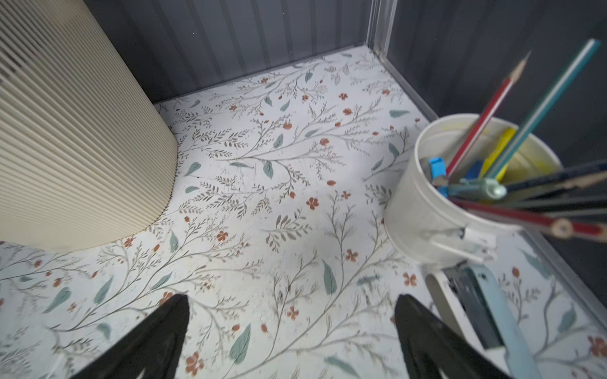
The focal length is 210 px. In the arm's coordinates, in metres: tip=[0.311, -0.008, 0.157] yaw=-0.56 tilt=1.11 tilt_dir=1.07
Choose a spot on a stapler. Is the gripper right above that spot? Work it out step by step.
Stapler: pixel (482, 302)
Where the gripper would land: (308, 332)
Gap right in the picture ≈ 0.157 m
Gap up in the picture ≈ 0.016 m
Picture right, in the arm's axes = (cos(yaw), sin(yaw)) = (cos(-0.56), sin(-0.56)) = (0.847, -0.531)
Picture up, in the arm's axes = (-sin(yaw), cos(yaw)) = (0.531, 0.847)
Move = gap right × picture right + gap up × picture up = 0.157 × (0.847, -0.531) + 0.016 × (0.531, 0.847) = (0.141, -0.070) m
Target = tip + move = (0.311, -0.008) + (0.141, -0.070) = (0.452, -0.078) m
Distance to move = √(0.141² + (-0.070)²) = 0.157 m
Lined up (within 0.02 m)? 0.157 ≥ 0.02, so no
